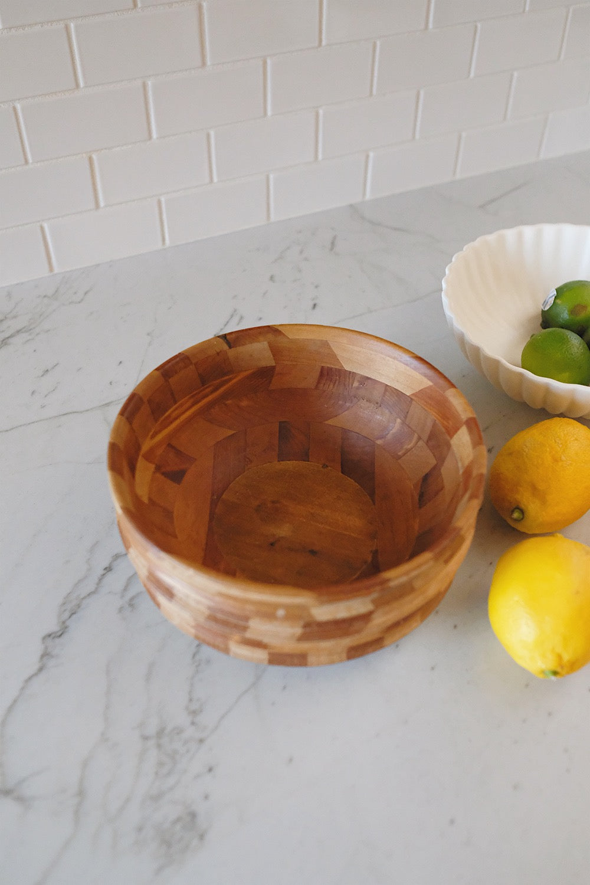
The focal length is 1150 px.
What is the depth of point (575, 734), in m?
1.020
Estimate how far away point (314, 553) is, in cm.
107.5
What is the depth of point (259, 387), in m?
1.160
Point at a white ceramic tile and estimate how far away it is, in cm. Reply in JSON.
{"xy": [139, 44], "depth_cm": 133.0}
